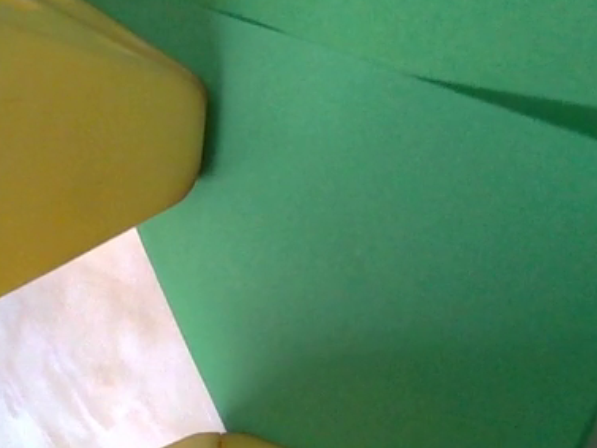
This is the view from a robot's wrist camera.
In this picture, how far from the camera is the point at (501, 318)?
6 centimetres

Camera-wise, the point at (360, 7) or the point at (15, 342), which is closer?
The point at (360, 7)

Which is the closer of the two, the point at (127, 361) or the point at (262, 349)?
The point at (262, 349)

I need to know: is the point at (157, 368) nearer the camera than the point at (485, 401) is? Write 1 for yes and 0 for no.
0

How far apart are the point at (262, 349) and the point at (360, 7) in real space, point to point?
4 centimetres

I want to know how far the point at (15, 342) is from the point at (485, 401).
10 centimetres

